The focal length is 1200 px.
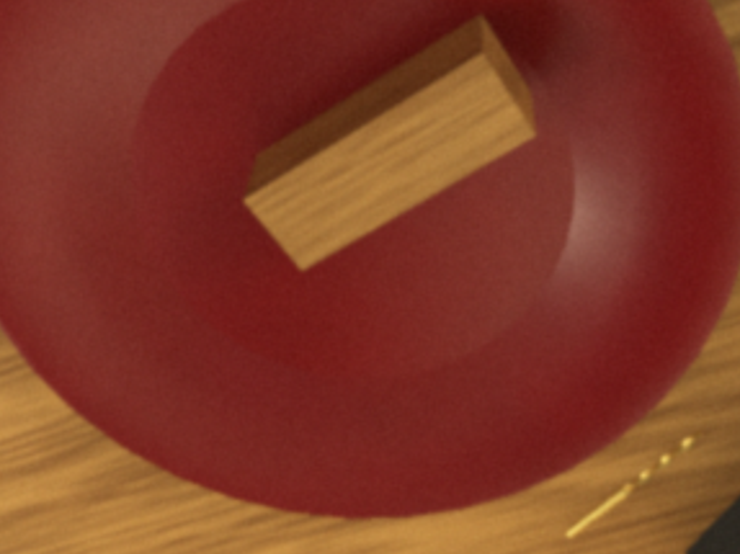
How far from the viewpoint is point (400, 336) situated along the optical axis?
1.226ft

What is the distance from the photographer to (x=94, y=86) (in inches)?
13.07

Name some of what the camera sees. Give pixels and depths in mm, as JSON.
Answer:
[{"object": "block", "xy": [393, 145], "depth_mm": 310}, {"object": "plate", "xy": [272, 27], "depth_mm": 325}]

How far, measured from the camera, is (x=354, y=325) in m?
0.373

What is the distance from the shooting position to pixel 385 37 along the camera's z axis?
324mm

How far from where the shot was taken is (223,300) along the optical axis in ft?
1.217

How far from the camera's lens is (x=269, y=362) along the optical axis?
1.252ft

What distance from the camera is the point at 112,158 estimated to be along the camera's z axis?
346 millimetres

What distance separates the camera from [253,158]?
0.345m
